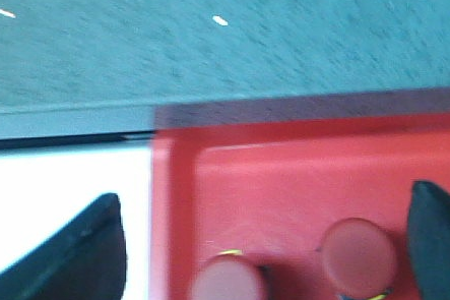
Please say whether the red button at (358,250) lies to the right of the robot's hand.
yes
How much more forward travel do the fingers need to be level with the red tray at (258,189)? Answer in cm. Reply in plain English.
The remaining forward travel before the fingers are even with the red tray at (258,189) is 19.6 cm.
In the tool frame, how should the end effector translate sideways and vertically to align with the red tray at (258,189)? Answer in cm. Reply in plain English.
To line the gripper up with the red tray at (258,189) in its own frame, it should move 0.6 cm to the left and 11.2 cm down.
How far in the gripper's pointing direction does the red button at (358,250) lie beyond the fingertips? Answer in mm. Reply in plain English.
Only counting the approach direction, the red button at (358,250) is forward of the fingertip plane by 106 mm.
